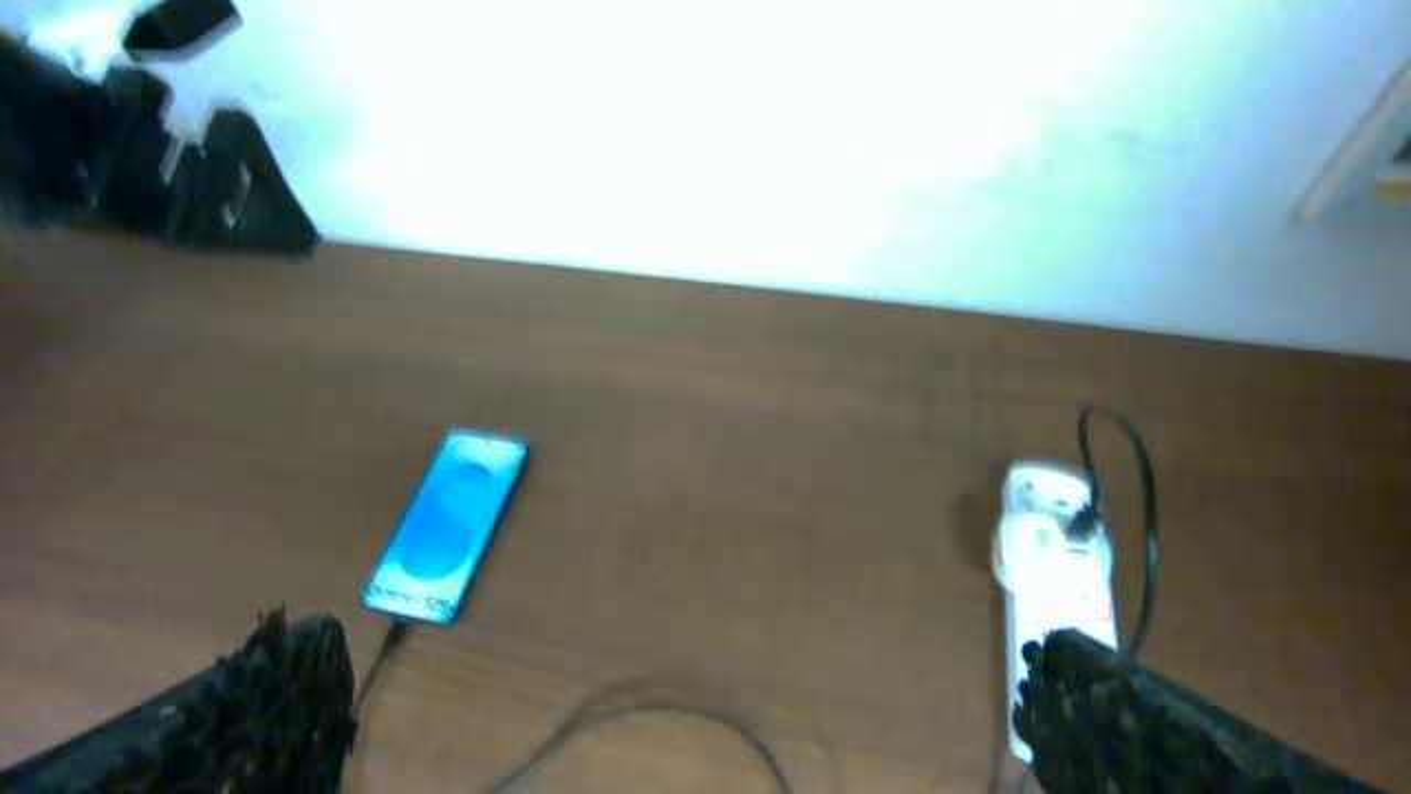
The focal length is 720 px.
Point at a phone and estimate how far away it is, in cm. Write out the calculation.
Position in the image: (433, 554)
Edge pixels: (402, 616), (493, 435)
Apparent size = sqrt((493 - 402)^2 + (616 - 435)^2) = 203 px
Physical size ≈ 15.8 cm
Distance from the camera = focal length * physical size / apparent size = 720 * 15.8 / 203 = 56.0 cm
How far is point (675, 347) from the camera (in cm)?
67.5
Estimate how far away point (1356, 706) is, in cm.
45.5
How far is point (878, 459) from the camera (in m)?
0.59
